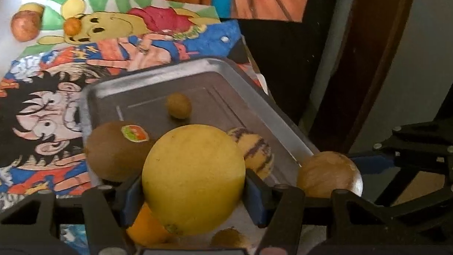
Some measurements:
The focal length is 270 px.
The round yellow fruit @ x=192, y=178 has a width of 2.0in.
